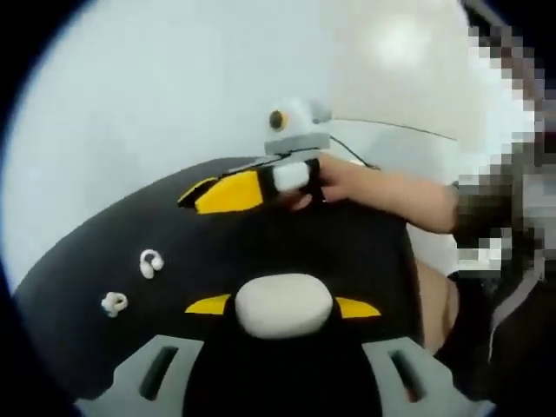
[INFO] depth to the white charging case at x=283, y=305: 86 millimetres.
[INFO] lens-to-point x=352, y=205 distance: 272 millimetres.
[INFO] point x=326, y=213 distance from viewpoint: 254 millimetres.
[INFO] nearer the camera, point x=311, y=75 or point x=389, y=312: Point x=389, y=312.
[INFO] point x=247, y=151 depth (from camera): 723 millimetres.
[INFO] camera-to-point x=424, y=130 distance: 442 millimetres.
